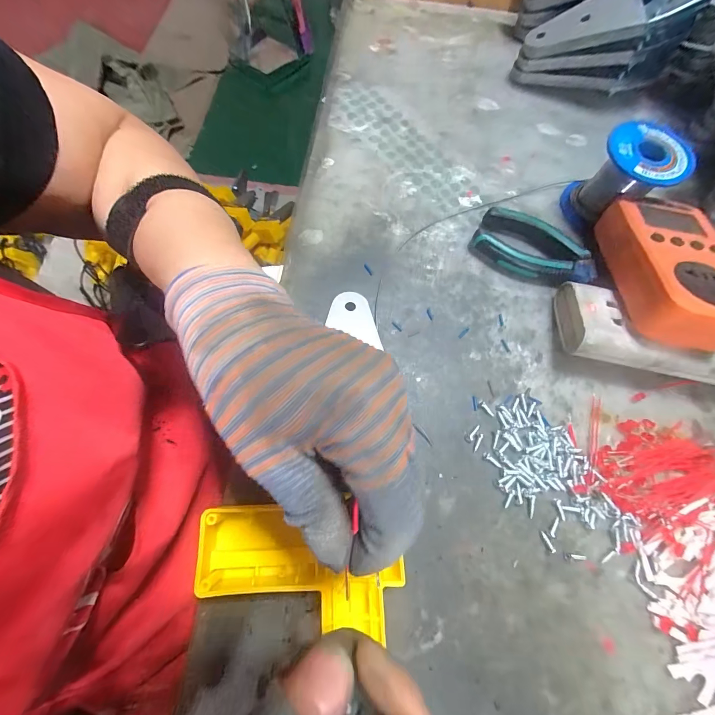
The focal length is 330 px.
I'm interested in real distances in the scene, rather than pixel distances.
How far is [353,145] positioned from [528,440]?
30.9cm

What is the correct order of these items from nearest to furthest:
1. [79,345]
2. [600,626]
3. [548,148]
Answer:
[79,345] → [600,626] → [548,148]

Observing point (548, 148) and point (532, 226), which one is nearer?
point (532, 226)

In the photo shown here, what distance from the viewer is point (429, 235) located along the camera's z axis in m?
0.292

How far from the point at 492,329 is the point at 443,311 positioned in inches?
1.64

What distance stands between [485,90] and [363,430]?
0.418m

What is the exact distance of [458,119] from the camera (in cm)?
34.0

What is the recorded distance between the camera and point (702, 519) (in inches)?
8.81

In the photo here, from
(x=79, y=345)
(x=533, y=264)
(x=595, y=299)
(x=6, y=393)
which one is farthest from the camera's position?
(x=533, y=264)

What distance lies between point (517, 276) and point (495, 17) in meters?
0.378

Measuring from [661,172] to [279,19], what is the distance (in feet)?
6.500

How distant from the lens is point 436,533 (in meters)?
0.221

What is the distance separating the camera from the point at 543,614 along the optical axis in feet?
0.691

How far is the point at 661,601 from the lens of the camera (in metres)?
0.216

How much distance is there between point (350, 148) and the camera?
0.318 meters

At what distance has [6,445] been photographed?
0.488 ft

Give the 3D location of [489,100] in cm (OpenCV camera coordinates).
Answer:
(14.1, -27.7, 34.7)

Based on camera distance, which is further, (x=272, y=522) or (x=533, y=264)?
(x=533, y=264)

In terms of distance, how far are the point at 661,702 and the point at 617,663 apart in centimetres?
2.9

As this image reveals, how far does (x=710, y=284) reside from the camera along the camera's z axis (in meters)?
0.215

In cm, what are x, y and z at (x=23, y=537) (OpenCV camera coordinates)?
(-12.8, 6.8, 12.4)

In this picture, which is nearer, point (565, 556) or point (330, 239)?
point (565, 556)

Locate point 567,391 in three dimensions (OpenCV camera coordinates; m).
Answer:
(0.162, 0.025, 0.259)
